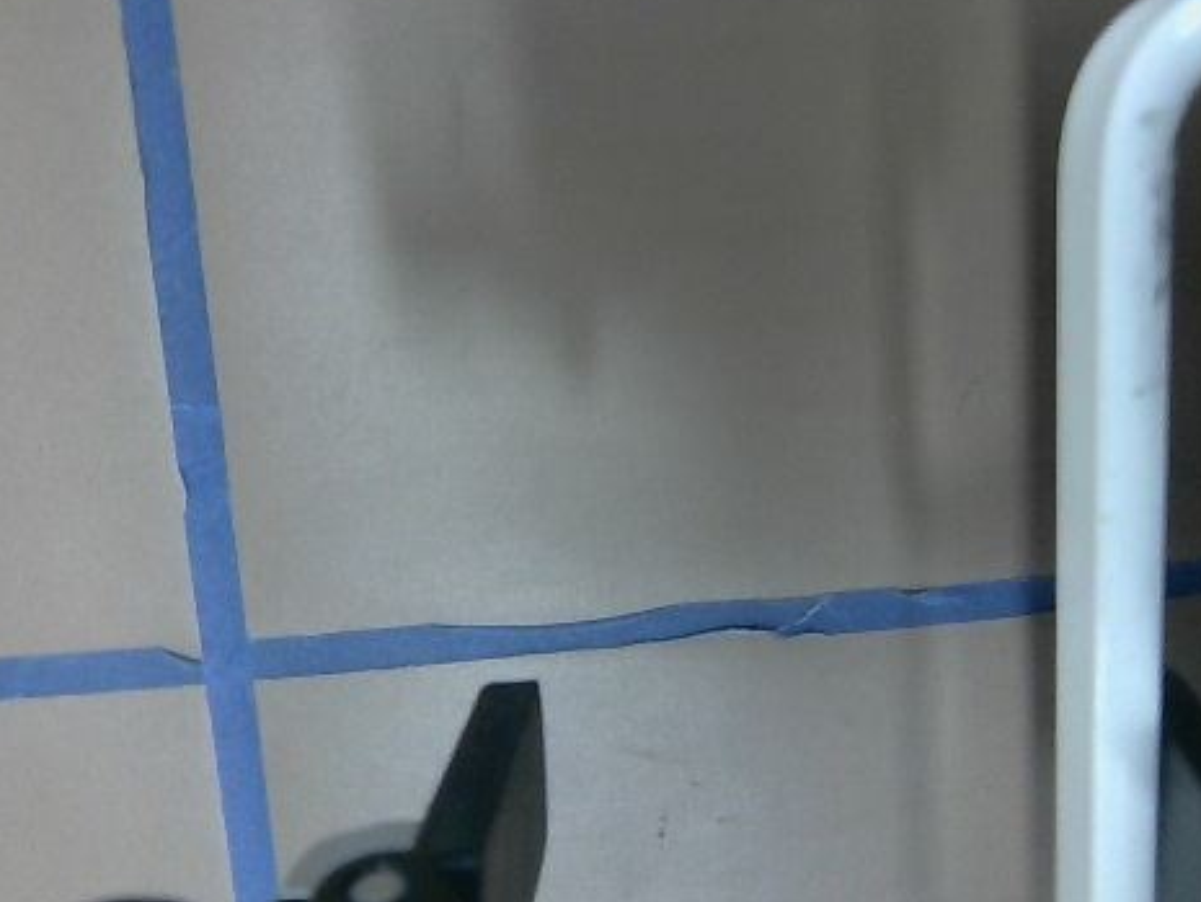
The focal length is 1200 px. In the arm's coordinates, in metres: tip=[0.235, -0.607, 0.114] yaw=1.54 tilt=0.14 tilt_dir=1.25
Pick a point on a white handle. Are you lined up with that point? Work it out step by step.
White handle: at (1109, 451)
Going straight down, the gripper lands at: (714, 469)
Error right in the image ~ 0.022 m
Error up in the image ~ 0.048 m
Image right, in the arm's axes = (cos(yaw), sin(yaw)) = (cos(1.54), sin(1.54)) = (0.031, 1.000)
Image up, in the arm's axes = (-sin(yaw), cos(yaw)) = (-1.000, 0.031)
Move = error right * image right + error up * image up = 0.022 * (0.031, 1.000) + 0.048 * (-1.000, 0.031) = (-0.047, 0.023) m
Target = tip + move = (0.235, -0.607) + (-0.047, 0.023) = (0.188, -0.584) m
Distance to move = sqrt((-0.047)**2 + 0.023**2) = 0.052 m
Lined up (within 0.02 m)? 0.052 >= 0.02, so no
